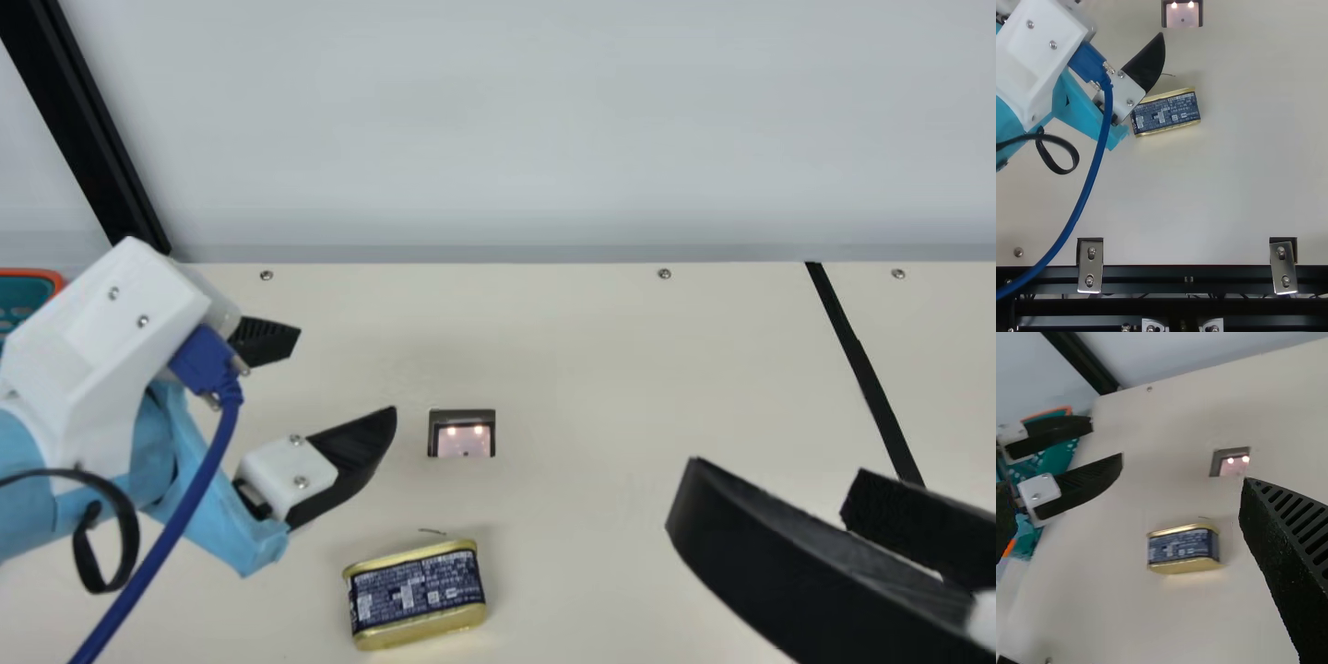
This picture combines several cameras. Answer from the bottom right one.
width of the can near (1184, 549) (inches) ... 2.5
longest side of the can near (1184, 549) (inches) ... 3.8
